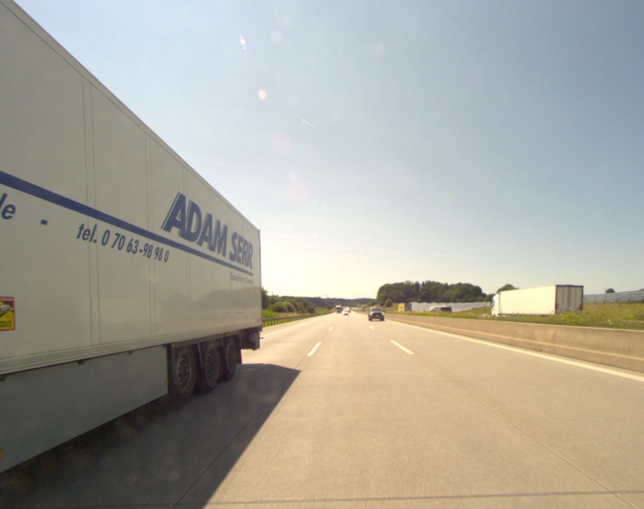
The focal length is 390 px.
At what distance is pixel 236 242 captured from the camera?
31.6 feet

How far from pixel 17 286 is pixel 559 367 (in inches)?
434

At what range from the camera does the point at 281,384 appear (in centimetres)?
863

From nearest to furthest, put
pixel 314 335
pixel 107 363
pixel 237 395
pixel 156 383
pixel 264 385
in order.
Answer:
pixel 107 363 → pixel 156 383 → pixel 237 395 → pixel 264 385 → pixel 314 335

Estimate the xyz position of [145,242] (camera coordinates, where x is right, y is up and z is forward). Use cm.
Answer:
(-225, 12, 524)

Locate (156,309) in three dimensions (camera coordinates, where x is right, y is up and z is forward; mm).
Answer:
(-2220, -758, 5355)

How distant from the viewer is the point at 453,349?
1481 cm

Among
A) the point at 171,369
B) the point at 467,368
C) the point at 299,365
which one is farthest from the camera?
the point at 299,365

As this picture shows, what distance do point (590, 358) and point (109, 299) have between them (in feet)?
35.8

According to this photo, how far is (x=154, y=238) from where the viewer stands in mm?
5530

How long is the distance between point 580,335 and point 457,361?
339 centimetres

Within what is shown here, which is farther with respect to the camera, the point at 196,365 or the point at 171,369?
the point at 196,365

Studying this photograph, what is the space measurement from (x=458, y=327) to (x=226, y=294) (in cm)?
1724

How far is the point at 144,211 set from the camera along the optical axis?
17.3ft

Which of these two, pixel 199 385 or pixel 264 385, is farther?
pixel 264 385

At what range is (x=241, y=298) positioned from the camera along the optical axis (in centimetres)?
970

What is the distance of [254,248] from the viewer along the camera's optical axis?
1152 centimetres

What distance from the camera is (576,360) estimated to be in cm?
1017

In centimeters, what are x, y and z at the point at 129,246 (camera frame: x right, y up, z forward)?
(-226, 7, 485)

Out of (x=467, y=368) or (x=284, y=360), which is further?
(x=284, y=360)

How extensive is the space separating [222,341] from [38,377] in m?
4.85

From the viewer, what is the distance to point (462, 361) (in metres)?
11.4

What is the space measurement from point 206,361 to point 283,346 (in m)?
11.0
